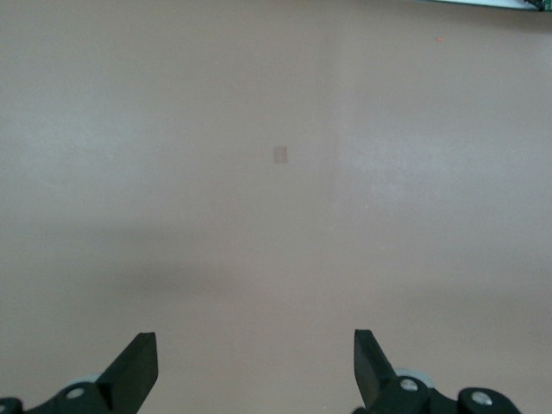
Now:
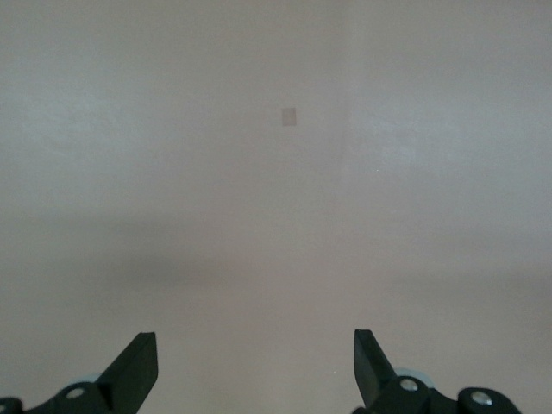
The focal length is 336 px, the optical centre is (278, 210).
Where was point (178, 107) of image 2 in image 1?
[172, 144]
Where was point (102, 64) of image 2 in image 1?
[101, 102]
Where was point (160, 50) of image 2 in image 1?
[157, 90]
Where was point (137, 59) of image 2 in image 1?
[135, 98]
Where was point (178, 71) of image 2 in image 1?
[174, 110]
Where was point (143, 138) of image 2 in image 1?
[138, 173]
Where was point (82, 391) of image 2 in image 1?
on the gripper
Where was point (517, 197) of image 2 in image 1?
[503, 234]
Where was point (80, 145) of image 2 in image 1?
[77, 179]
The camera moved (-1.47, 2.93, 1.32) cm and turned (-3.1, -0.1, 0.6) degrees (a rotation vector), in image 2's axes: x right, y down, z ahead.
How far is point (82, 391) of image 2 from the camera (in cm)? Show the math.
Same point in image 1: it moves with the camera, so can't triangulate
Depth by eye ~ 10.4 cm
